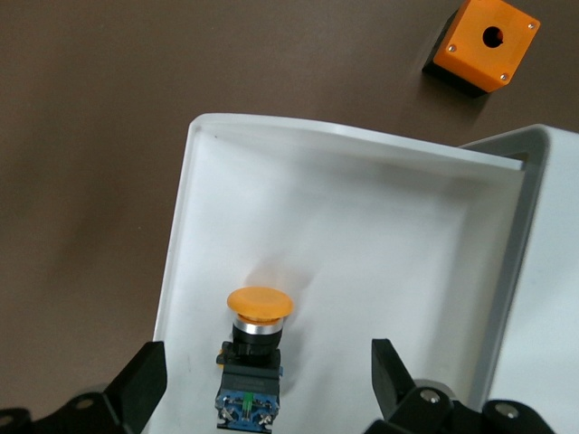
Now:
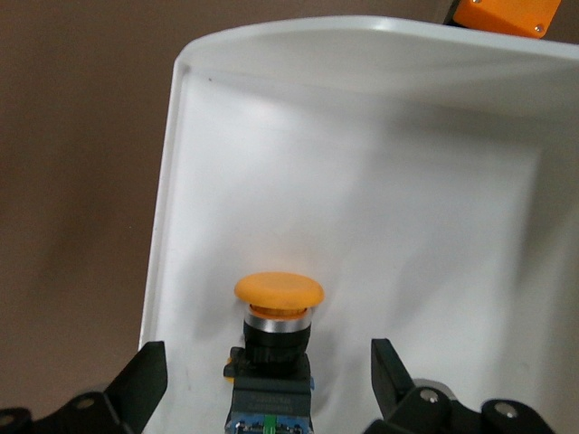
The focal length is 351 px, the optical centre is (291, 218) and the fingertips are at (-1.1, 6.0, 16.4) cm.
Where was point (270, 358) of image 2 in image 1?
[250, 352]
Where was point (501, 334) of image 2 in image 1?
[430, 341]
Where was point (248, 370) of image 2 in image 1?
[234, 359]
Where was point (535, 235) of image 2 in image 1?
[460, 266]
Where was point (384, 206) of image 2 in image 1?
[345, 240]
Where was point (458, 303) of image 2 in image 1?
[398, 316]
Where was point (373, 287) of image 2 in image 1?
[333, 302]
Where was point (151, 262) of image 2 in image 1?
[165, 275]
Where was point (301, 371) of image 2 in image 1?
[273, 362]
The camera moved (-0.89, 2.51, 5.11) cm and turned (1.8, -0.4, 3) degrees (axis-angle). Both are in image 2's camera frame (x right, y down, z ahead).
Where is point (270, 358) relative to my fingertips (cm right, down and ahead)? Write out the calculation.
Match in image 1: (250, 352)
Lens distortion: small, but the point shifts too little to triangulate reliably
Depth ≈ 14.2 cm
Right of the camera = (x - centre x) × depth / focal length = (270 - 291) × 14.2 / 351 = -0.8 cm
Down from the camera = (y - centre y) × depth / focal length = (358 - 218) × 14.2 / 351 = 5.7 cm
Offset = (right, down, depth) - fingertips = (-0.8, 5.7, 14.2) - (-1.1, 6.0, 16.4) = (0.3, -0.3, -2.2) cm
Would the fingertips close on that exact spot? yes
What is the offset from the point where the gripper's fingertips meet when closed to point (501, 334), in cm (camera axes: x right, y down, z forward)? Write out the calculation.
Match in image 1: (430, 341)
Lens distortion: small
Without the rotation = (430, 341) rotated by (-1.8, 0.4, -3) degrees = (441, 346)
Parallax in x = 441 - 501 = -60 px
Pixels from centre = 441 - 291 = 150 px
Depth = (focal length × move right - pixels from centre × move ahead) / parallax = (351 × (-0.89) - 150 × 5.11) / (-60) = (-312.39 - 766.5) / (-60) = -1078.89 / (-60) = 18.0 cm
Right of the camera = (x - centre x) × depth / focal length = (501 - 291) × 18.0 / 351 = 10.8 cm
Down from the camera = (y - centre y) × depth / focal length = (334 - 218) × 18.0 / 351 = 5.9 cm
Offset = (right, down, depth) - fingertips = (10.8, 5.9, 18.0) - (-1.1, 6.0, 16.4) = (11.9, -0.1, 1.6) cm
Would the fingertips close on that exact spot? no
